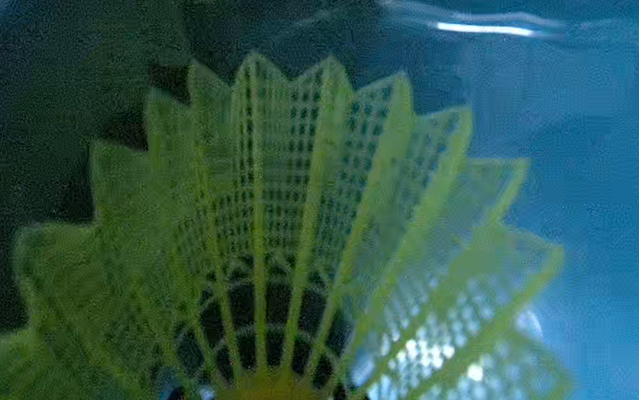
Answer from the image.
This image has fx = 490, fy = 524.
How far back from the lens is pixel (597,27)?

Its depth is about 8.4 centimeters.

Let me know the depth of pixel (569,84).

Close to 8.8 centimeters.

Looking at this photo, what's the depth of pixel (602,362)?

Estimated at 11.0 centimeters.

